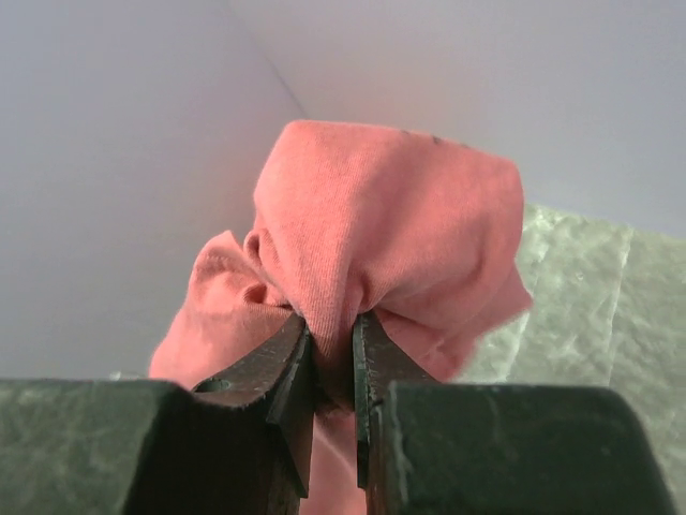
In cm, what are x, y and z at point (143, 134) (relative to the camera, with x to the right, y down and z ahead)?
(-31.0, -17.9, 62.3)

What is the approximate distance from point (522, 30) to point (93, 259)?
2.085ft

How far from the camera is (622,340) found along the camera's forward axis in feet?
1.660

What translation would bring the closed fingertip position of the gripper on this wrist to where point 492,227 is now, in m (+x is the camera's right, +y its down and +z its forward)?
(0.056, -0.028, 0.002)

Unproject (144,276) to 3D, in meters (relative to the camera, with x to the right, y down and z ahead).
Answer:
(-0.341, 0.034, 0.689)

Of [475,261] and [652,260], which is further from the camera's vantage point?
[652,260]

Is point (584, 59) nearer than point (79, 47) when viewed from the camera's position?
Yes

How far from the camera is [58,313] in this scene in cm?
60.9

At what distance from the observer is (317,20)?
57.6 centimetres

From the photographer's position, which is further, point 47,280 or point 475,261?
point 47,280

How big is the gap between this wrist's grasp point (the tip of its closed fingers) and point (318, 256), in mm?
35

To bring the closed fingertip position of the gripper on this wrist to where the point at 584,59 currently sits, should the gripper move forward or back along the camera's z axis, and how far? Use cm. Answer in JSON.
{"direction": "forward", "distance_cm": 26.1}

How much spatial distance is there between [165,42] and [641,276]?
2.385ft

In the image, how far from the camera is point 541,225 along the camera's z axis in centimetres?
62.4

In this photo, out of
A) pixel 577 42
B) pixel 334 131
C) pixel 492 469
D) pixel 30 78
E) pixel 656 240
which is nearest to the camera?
pixel 492 469

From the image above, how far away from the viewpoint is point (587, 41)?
0.392 m

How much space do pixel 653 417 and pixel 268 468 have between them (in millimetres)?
544

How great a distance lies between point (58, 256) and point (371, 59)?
51.8 centimetres

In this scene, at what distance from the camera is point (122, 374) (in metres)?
0.713

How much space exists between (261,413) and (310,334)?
57 millimetres

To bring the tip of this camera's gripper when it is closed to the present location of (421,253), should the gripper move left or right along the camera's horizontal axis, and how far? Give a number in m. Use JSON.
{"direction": "right", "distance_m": 0.027}

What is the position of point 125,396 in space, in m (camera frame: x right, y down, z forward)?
(-0.018, 0.011, 0.033)

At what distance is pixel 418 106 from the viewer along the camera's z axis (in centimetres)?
61.6

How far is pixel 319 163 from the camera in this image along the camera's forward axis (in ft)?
0.439

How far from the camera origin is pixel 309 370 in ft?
0.339

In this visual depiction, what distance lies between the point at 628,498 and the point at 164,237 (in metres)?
0.747

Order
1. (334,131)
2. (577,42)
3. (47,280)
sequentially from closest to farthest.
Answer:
(334,131), (577,42), (47,280)
